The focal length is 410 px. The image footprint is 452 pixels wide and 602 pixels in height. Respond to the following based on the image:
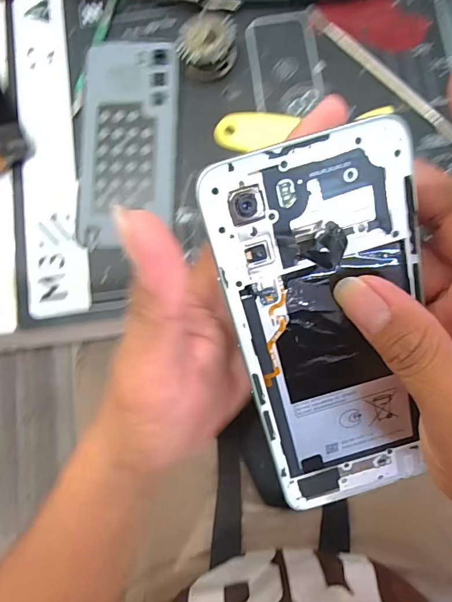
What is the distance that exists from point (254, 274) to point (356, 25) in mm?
264

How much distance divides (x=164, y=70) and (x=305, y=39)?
4.30 inches

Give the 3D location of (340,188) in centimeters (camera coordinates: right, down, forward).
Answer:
(4.1, -4.0, 14.6)

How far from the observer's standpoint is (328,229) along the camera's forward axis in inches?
5.68

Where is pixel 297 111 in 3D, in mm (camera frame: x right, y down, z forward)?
(53, -141, 307)

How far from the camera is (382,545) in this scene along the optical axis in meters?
0.411

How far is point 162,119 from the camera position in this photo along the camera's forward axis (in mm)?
305

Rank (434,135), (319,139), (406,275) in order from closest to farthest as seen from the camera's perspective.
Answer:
(319,139) → (406,275) → (434,135)

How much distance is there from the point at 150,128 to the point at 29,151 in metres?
0.095

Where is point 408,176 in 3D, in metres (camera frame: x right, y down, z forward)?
(0.065, -0.044, 0.146)

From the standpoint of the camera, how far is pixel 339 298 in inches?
6.17

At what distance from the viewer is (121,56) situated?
1.025 feet

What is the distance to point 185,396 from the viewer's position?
15.8 cm

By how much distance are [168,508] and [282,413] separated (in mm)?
319

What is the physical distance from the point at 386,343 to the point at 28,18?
1.209 ft

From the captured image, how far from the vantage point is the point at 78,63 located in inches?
12.59

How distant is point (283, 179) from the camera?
14.2cm

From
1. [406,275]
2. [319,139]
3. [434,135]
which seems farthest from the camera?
[434,135]

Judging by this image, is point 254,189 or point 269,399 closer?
point 254,189

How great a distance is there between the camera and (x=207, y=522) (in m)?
0.442

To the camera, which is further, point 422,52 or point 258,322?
point 422,52

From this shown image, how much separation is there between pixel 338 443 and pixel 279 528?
1.055ft
